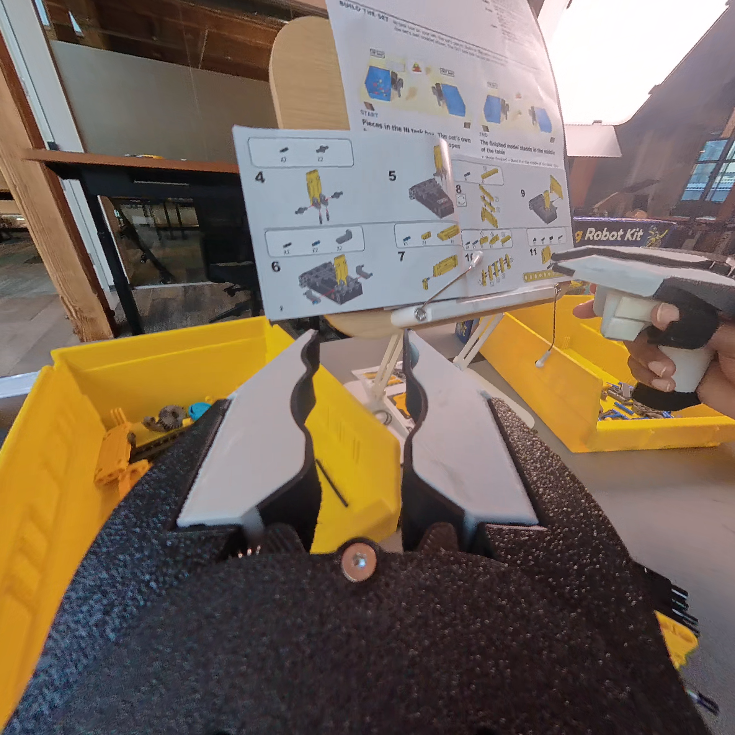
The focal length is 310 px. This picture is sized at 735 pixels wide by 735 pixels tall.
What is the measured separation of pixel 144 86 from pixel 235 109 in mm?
710

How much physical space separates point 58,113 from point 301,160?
12.129 feet

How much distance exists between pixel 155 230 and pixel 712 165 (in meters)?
7.521

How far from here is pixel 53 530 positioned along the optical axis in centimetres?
19.6

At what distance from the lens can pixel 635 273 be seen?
0.691 feet

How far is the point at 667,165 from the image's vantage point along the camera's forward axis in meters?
3.303

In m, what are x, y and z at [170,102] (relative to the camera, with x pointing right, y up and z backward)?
(-1.722, 2.321, -2.695)

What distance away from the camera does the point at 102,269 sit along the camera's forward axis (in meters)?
2.936

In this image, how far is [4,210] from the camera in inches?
166.44

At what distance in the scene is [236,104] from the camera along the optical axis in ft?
9.520

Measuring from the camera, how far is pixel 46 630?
16.2 cm

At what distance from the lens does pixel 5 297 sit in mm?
2754

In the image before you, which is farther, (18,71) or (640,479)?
(18,71)

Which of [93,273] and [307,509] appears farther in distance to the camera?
[93,273]

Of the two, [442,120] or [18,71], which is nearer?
[442,120]

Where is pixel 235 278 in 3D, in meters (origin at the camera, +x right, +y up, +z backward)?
(-0.903, 0.612, -2.110)

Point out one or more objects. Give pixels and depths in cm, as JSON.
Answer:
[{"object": "booklet", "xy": [358, 222], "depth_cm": 23.0}, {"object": "yellow bin", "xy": [159, 358], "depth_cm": 35.1}, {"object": "wooden board", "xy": [306, 79], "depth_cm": 21.9}]

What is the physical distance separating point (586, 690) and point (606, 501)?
0.338m
